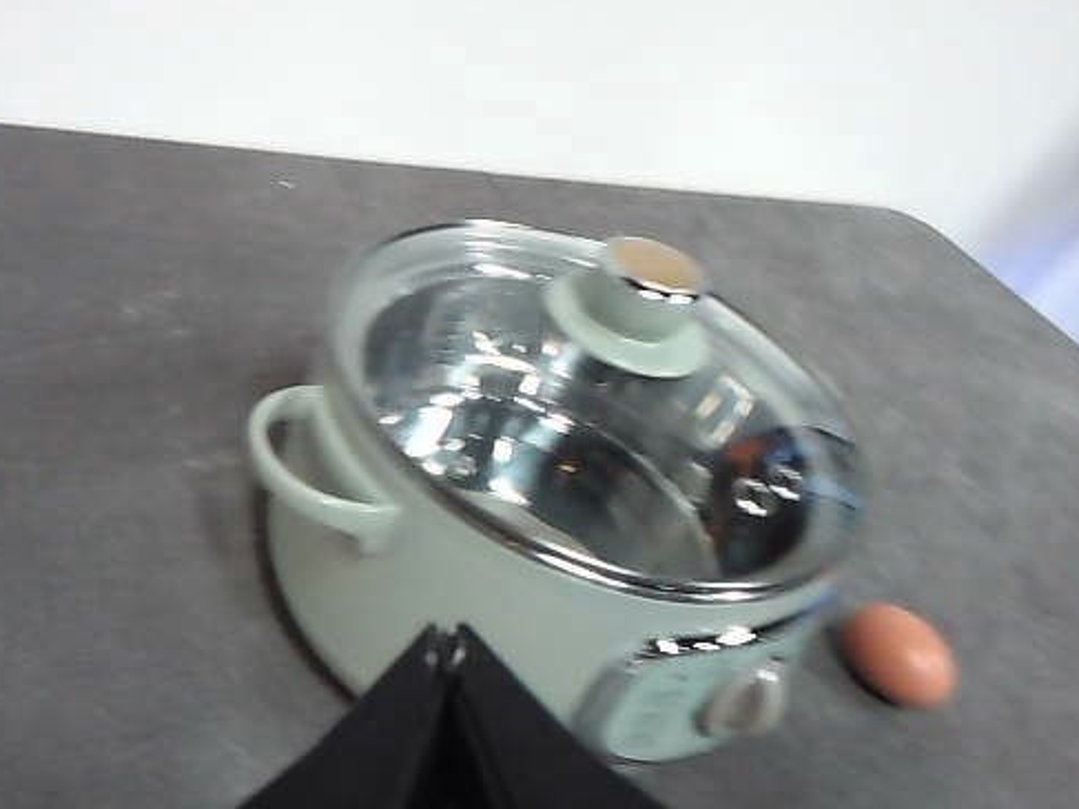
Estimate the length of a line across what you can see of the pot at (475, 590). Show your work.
Actual span ≈ 23.1 cm
Edges: (258, 402), (845, 556)
Apparent span = √((845 - 258)² + (556 - 402)²) = 607 px
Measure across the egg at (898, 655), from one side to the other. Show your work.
Actual span ≈ 4.8 cm
Edges: (864, 689), (930, 624)
Apparent span = √((930 - 864)² + (689 - 624)²) = 93 px
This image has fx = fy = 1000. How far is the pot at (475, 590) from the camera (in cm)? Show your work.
Distance = focal length × actual span / apparent span = 1000 × 23.1 / 607 = 38.1 cm
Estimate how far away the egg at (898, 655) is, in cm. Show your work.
Distance = focal length × actual span / apparent span = 1000 × 4.8 / 93 = 51.6 cm
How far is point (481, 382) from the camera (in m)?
0.51
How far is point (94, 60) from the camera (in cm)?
71.9
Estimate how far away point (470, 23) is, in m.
0.81
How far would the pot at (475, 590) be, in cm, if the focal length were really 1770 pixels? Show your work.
Distance = focal length × actual span / apparent span = 1770 × 23.1 / 607 = 67.4 cm
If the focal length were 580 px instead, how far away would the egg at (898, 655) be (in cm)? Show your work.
Distance = focal length × actual span / apparent span = 580 × 4.8 / 93 = 29.9 cm
